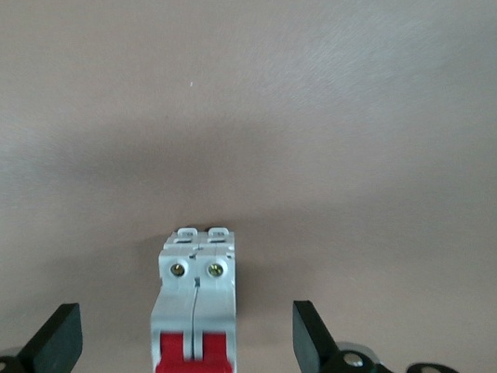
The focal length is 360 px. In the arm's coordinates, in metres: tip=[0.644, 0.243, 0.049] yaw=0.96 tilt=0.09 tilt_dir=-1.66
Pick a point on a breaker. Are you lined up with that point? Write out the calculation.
Breaker: at (193, 317)
Where the gripper would land: (187, 308)
Gap right in the image ~ 0.004 m
Gap up in the image ~ 0.000 m
Image right, in the arm's axes = (cos(yaw), sin(yaw)) = (cos(0.96), sin(0.96)) = (0.574, 0.819)
Image up, in the arm's axes = (-sin(yaw), cos(yaw)) = (-0.819, 0.574)
Move = gap right * image right + gap up * image up = 0.004 * (0.574, 0.819) + 0.000 * (-0.819, 0.574) = (0.002, 0.003) m
New position = tip + move = (0.644, 0.243) + (0.002, 0.003) = (0.646, 0.246) m
Length of the move = sqrt(0.002**2 + 0.003**2) = 0.004 m
Lined up (within 0.02 m)? 0.004 < 0.02, so yes
